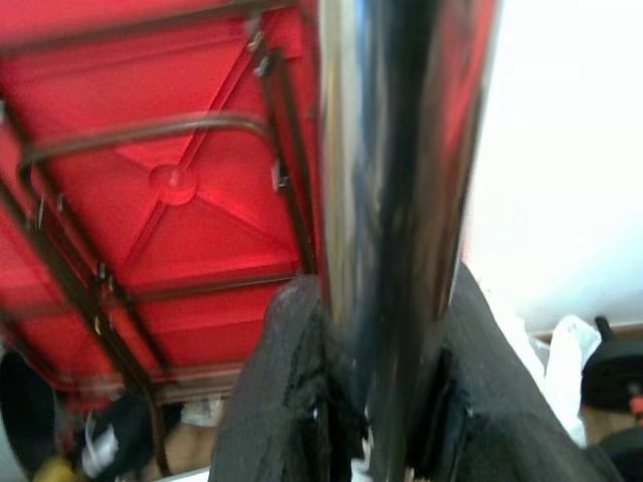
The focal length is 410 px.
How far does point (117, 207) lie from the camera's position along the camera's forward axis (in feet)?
2.08

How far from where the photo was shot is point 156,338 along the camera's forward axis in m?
0.82

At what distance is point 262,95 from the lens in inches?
20.91

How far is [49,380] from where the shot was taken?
86.1 centimetres

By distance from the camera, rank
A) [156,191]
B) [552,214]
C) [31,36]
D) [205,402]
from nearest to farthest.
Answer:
[31,36], [156,191], [552,214], [205,402]

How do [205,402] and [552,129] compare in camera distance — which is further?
[205,402]

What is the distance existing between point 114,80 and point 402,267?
57.7 centimetres

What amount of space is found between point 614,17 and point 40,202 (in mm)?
843

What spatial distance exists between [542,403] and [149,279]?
0.75m

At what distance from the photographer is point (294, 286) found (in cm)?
7.7

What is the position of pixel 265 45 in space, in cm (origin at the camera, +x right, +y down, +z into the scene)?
(-6.9, -23.5, 50.1)

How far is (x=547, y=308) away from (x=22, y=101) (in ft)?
3.31

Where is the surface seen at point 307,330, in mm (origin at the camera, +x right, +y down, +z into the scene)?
(-2, 16, 68)

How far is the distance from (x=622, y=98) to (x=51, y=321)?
42.14 inches

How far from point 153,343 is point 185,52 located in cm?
56.8

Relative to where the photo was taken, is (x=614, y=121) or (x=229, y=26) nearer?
(x=229, y=26)

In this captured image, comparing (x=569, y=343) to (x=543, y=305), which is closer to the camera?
(x=569, y=343)

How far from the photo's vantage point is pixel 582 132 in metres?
0.67

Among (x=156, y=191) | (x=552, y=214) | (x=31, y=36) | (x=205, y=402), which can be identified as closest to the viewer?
(x=31, y=36)

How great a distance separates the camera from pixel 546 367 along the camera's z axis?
28.16 inches

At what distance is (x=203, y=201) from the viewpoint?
2.064 ft

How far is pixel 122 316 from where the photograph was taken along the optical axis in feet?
2.45

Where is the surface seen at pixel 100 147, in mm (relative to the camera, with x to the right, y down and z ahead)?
(-303, -123, 559)
